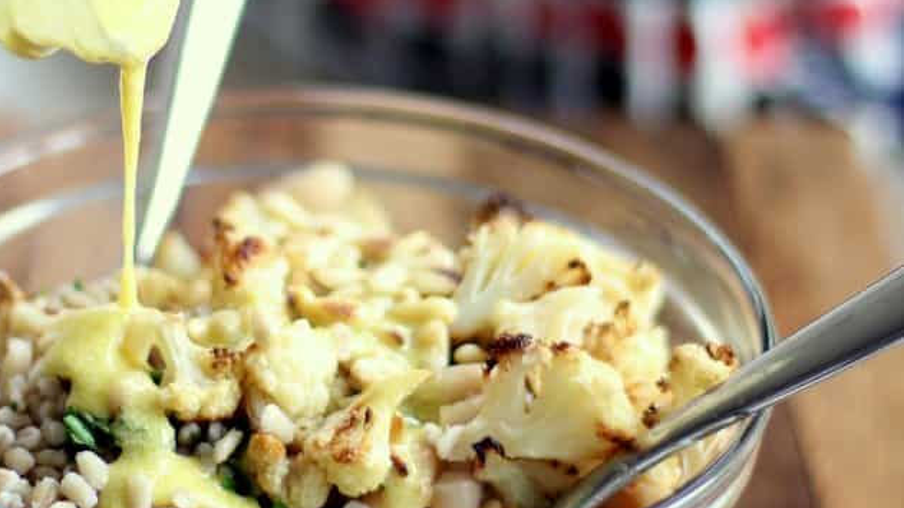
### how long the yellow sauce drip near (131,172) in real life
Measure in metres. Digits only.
0.055

